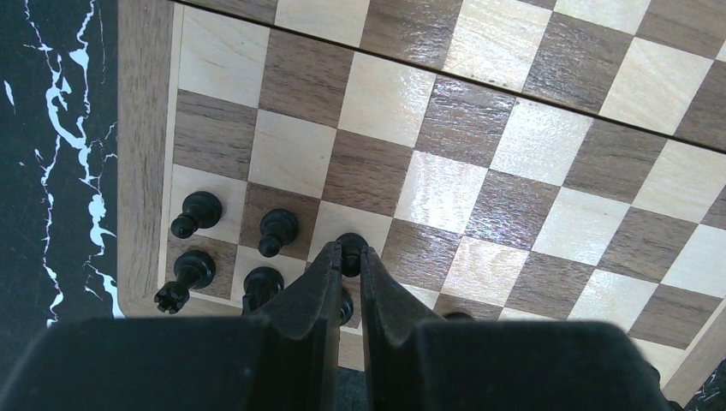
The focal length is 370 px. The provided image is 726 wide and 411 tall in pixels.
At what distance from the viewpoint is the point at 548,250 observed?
157 mm

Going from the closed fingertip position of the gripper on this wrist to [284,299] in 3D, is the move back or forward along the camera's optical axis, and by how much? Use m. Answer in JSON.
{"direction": "back", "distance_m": 0.060}

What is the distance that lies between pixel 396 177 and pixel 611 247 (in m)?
0.097

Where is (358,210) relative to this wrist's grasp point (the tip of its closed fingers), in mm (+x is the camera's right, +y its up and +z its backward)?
(3, 17, -3)

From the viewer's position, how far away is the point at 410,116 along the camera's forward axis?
5.45 inches

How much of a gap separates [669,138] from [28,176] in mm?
282

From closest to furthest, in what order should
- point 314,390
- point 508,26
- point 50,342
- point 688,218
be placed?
point 50,342 → point 314,390 → point 508,26 → point 688,218

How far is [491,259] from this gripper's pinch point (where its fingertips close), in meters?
0.062

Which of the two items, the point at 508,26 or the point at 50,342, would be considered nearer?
the point at 50,342

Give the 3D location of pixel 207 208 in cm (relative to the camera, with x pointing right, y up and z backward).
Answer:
(-6.0, 0.0, -14.8)

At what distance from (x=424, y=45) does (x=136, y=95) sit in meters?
0.108

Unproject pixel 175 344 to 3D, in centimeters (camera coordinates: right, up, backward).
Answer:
(-1.6, -1.2, -3.2)

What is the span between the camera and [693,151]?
140 millimetres

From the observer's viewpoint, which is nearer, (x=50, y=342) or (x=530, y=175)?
(x=50, y=342)

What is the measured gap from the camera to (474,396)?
30 millimetres

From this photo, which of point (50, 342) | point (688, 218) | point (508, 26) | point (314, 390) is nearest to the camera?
point (50, 342)

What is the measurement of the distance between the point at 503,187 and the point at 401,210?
0.042 meters

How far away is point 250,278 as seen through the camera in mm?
160

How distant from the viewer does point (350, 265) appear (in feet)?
0.500

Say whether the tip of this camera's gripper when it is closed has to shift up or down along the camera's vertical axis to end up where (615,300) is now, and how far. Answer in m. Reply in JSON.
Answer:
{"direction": "down", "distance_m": 0.023}

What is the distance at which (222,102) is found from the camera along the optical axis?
0.139 m

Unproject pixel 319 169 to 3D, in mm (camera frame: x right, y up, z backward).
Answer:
(-14, 15, -147)

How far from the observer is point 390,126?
0.459 feet

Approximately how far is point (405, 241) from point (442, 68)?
7.0 cm

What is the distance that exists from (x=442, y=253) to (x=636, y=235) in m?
0.081

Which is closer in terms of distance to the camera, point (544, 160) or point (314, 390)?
point (314, 390)

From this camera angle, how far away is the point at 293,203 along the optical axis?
153 millimetres
